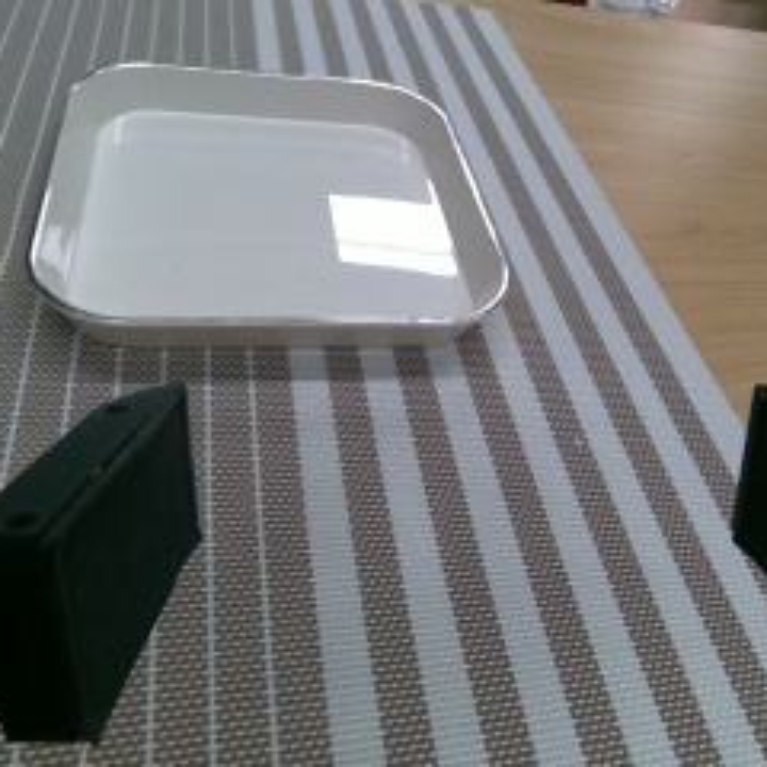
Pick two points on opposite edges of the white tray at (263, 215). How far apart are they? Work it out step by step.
Physical size ≈ 15.4 cm
Edge pixels: (43, 204), (480, 204)
Size in pixels = 480 − 43 = 437 px
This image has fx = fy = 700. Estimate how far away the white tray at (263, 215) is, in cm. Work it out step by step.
Depth = focal length × physical size / size in pixels = 700 × 15.4 / 437 = 24.7 cm
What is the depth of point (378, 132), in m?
0.315
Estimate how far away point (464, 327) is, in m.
0.227
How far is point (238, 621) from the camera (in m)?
0.164
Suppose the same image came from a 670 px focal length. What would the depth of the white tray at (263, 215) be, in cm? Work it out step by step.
Depth = focal length × physical size / size in pixels = 670 × 15.4 / 437 = 23.6 cm
